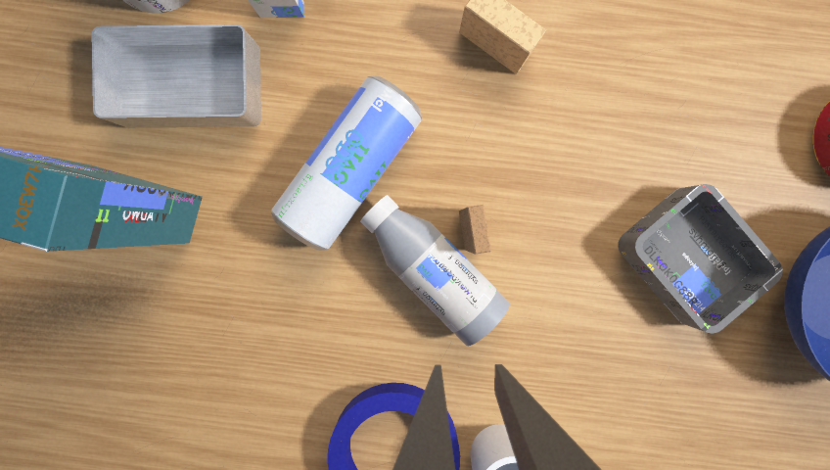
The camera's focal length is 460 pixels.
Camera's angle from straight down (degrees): 1
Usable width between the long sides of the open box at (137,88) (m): 0.067
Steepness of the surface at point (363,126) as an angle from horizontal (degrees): 3
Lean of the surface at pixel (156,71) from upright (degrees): 90
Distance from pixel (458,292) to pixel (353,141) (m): 0.134
